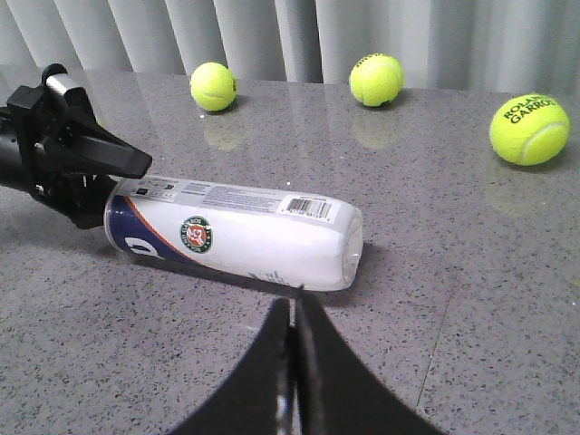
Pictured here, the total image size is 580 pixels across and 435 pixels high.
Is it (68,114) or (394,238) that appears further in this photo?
(394,238)

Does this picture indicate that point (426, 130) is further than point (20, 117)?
Yes

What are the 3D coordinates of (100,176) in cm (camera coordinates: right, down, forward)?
(-16.3, -2.7, 39.0)

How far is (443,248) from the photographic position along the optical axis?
374 millimetres

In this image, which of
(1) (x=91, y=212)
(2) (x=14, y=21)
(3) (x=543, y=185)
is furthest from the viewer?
(2) (x=14, y=21)

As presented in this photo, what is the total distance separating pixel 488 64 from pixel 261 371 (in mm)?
647

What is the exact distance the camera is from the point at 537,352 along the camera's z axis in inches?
11.42

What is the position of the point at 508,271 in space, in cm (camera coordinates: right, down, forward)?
(17.1, 5.0, 34.6)

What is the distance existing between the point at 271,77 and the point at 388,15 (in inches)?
8.78

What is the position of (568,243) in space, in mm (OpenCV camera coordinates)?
(225, 29, 361)

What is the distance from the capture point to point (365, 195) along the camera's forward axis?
448mm

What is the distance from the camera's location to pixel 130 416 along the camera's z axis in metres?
0.294

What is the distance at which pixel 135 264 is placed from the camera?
1.356 ft

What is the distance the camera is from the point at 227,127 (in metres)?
0.615

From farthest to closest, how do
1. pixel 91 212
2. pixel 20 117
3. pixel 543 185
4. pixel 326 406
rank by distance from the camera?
pixel 543 185
pixel 91 212
pixel 20 117
pixel 326 406

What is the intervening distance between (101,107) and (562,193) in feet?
2.164

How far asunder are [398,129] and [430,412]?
35.6 centimetres

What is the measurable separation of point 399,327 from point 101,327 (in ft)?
0.759

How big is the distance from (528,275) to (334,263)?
0.154 metres

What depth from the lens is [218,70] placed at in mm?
625

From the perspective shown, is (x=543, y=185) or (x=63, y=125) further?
(x=543, y=185)

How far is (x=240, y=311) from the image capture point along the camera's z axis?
13.80 inches

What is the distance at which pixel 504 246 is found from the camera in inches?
14.47
